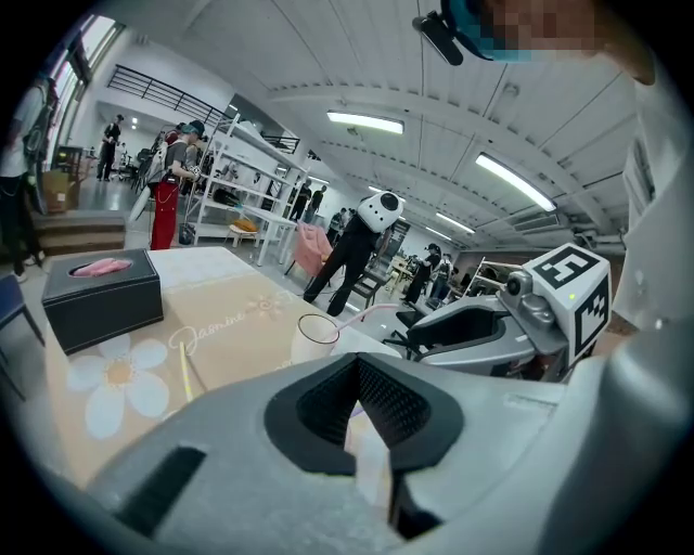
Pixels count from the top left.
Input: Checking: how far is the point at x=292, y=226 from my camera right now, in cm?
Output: About 252.7 cm.
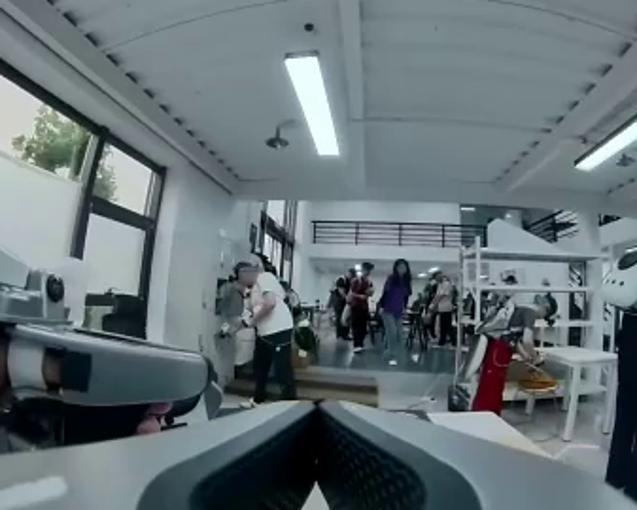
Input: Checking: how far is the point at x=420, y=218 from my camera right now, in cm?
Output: About 521.9 cm.
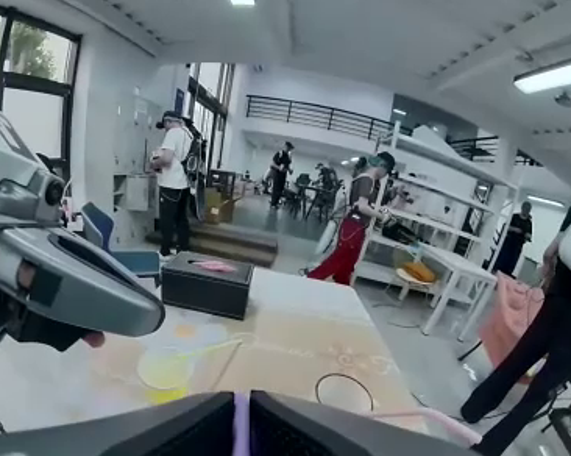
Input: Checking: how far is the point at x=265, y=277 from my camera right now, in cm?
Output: About 75.7 cm.
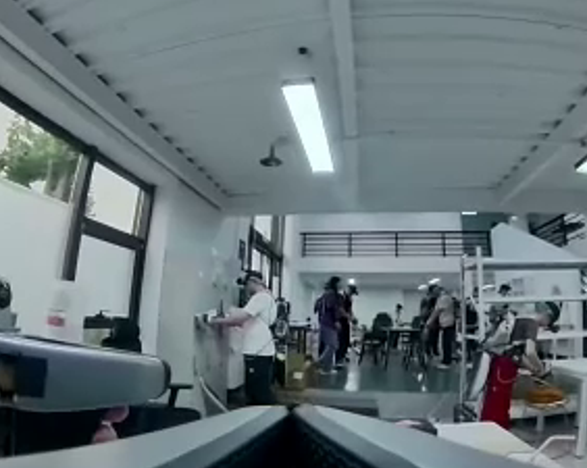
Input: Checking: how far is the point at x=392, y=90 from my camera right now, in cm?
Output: About 225.7 cm.
